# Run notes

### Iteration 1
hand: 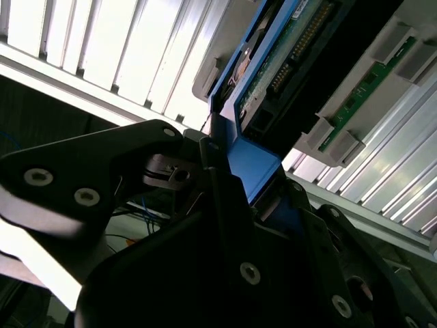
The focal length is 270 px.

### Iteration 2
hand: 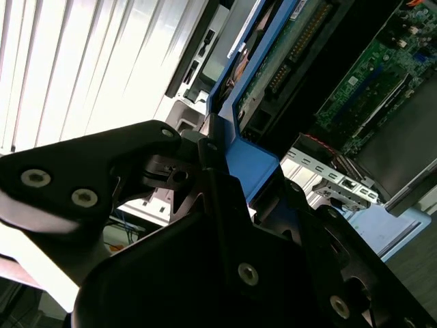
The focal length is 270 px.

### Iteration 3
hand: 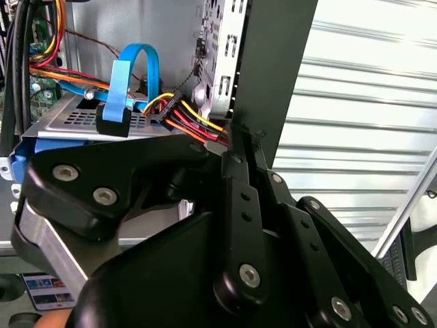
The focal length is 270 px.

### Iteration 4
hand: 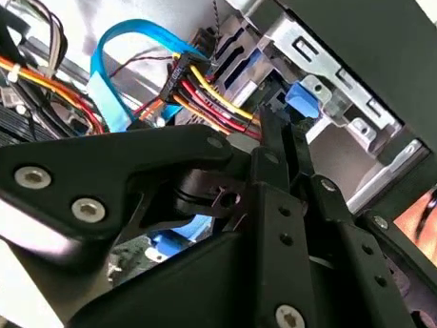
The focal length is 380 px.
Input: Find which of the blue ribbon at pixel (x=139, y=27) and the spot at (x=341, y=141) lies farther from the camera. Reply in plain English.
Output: Checking the blue ribbon at pixel (x=139, y=27) against the spot at (x=341, y=141), the farther from the camera turns out to be the spot at (x=341, y=141).
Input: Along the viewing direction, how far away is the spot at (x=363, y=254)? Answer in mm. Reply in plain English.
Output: The distance between the lens and the spot at (x=363, y=254) is 88 millimeters.
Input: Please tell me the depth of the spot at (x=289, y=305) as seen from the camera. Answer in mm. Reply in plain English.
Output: The distance from the camera to the spot at (x=289, y=305) is 66 millimeters.
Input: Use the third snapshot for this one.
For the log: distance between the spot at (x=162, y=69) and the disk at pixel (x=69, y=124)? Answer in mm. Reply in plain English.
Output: The distance of the spot at (x=162, y=69) from the disk at pixel (x=69, y=124) is about 149 millimeters.
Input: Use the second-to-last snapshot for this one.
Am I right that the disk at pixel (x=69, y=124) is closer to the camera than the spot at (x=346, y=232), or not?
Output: no
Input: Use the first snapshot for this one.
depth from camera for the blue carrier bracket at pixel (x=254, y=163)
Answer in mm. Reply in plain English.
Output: The distance between the lens and the blue carrier bracket at pixel (x=254, y=163) is 127 millimeters.
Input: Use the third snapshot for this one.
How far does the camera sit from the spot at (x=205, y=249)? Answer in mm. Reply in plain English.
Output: The camera sees the spot at (x=205, y=249) at a depth of 75 millimeters.
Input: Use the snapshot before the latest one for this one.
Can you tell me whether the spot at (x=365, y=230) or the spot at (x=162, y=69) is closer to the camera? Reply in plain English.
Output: Of the spot at (x=365, y=230) and the spot at (x=162, y=69), the one in front from the camera's view is the spot at (x=162, y=69).
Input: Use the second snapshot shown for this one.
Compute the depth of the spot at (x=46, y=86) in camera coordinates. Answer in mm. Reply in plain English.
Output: The depth of the spot at (x=46, y=86) is 461 millimeters.
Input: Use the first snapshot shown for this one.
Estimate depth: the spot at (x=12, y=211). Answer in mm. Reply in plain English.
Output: Relative to the camera, the spot at (x=12, y=211) sits at a depth of 64 millimeters.
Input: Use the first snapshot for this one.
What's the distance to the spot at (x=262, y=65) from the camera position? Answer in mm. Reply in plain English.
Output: The z-distance from the camera to the spot at (x=262, y=65) is 141 millimeters.
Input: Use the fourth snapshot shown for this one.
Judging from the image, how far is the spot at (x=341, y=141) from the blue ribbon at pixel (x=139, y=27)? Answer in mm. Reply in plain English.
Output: The actual distance between the spot at (x=341, y=141) and the blue ribbon at pixel (x=139, y=27) is close to 154 millimeters.
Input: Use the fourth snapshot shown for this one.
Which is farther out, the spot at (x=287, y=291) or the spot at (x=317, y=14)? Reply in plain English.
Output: Of the spot at (x=287, y=291) and the spot at (x=317, y=14), the more remote from the camera is the spot at (x=317, y=14).
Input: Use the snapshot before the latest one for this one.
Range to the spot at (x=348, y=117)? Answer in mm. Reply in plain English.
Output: Seen from the camera, the spot at (x=348, y=117) lies at a depth of 388 millimeters.
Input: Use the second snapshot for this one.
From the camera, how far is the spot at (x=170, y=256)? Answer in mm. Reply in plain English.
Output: The z-distance from the camera to the spot at (x=170, y=256) is 67 millimeters.
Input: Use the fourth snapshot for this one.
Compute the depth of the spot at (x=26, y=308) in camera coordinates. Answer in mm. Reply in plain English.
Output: The estimated depth of the spot at (x=26, y=308) from the camera is 72 millimeters.
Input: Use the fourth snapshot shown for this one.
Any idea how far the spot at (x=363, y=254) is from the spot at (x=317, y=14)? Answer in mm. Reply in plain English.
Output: From the spot at (x=363, y=254) to the spot at (x=317, y=14) it is 94 millimeters.
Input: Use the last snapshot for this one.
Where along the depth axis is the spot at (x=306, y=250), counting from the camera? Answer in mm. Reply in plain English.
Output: The image puts the spot at (x=306, y=250) at a depth of 82 millimeters.
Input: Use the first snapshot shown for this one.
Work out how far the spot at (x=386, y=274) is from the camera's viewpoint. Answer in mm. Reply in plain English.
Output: Looking through the camera, the spot at (x=386, y=274) is about 92 millimeters away.
